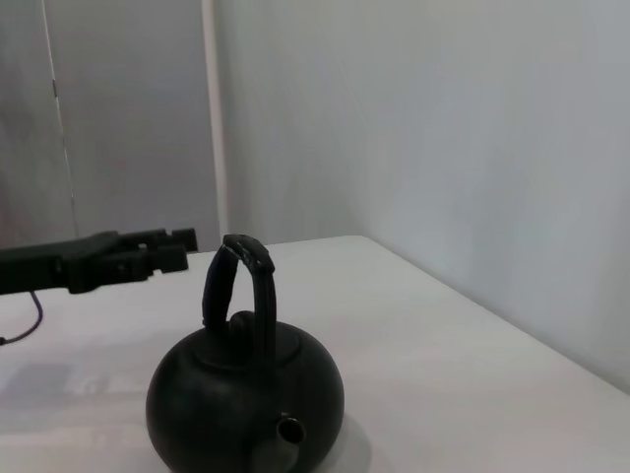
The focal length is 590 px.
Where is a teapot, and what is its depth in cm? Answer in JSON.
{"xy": [246, 394], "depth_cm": 34.7}
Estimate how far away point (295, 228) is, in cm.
107.7
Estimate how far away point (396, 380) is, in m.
0.496
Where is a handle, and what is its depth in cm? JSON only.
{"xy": [265, 301], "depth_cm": 34.4}
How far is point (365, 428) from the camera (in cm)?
43.6
